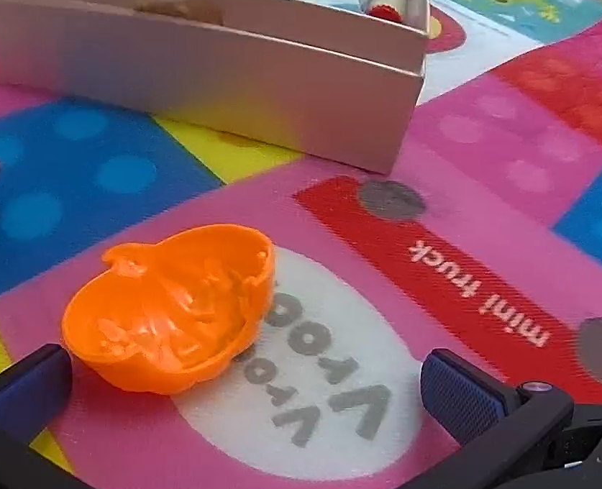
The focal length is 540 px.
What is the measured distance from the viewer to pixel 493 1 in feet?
1.298

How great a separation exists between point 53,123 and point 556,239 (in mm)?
217

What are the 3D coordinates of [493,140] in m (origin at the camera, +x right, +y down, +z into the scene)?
(0.095, -0.050, 0.249)

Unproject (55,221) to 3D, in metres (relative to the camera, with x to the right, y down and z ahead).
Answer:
(-0.084, -0.007, 0.170)

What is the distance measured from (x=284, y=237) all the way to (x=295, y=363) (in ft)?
0.159

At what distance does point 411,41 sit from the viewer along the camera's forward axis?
0.180 metres

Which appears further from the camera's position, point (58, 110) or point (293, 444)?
point (58, 110)

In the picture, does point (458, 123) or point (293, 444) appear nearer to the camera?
point (293, 444)

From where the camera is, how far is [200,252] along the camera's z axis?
0.483 ft

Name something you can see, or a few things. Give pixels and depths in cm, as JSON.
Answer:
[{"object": "orange shell", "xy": [172, 316], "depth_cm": 13.8}]

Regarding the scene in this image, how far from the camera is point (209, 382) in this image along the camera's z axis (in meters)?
0.142

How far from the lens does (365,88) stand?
193 mm

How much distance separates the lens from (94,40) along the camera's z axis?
0.649 feet

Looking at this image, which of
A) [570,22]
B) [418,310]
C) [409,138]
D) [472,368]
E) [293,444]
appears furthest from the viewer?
[570,22]

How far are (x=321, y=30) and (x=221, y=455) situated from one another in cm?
14.4

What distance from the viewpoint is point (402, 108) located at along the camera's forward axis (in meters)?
0.195

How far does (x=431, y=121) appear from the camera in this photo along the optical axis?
251mm

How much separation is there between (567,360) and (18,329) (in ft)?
0.574
